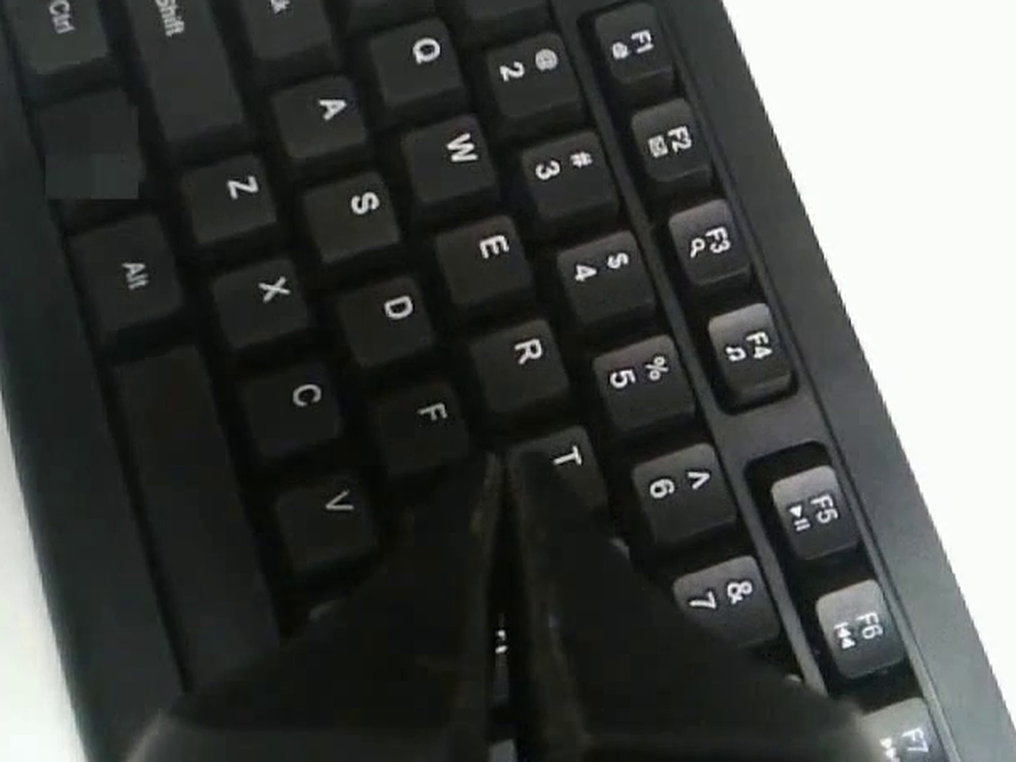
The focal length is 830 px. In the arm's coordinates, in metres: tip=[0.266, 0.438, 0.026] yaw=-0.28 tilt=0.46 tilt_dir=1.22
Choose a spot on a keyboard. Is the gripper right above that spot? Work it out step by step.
Keyboard: at (336, 226)
Where the gripper would land: (499, 543)
Error right in the picture ≈ -0.029 m
Error up in the picture ≈ 0.052 m
Picture right, in the arm's axes = (cos(yaw), sin(yaw)) = (cos(-0.28), sin(-0.28)) = (0.961, -0.276)
Picture up, in the arm's axes = (-sin(yaw), cos(yaw)) = (0.276, 0.961)
Move = error right · picture right + error up · picture up = -0.029 · (0.961, -0.276) + 0.052 · (0.276, 0.961) = (-0.014, 0.058) m
Goal = tip + move = (0.266, 0.438) + (-0.014, 0.058) = (0.252, 0.496) m
Distance to move = √((-0.014)² + 0.058²) = 0.060 m
Lined up (within 0.02 m)? 0.060 ≥ 0.02, so no
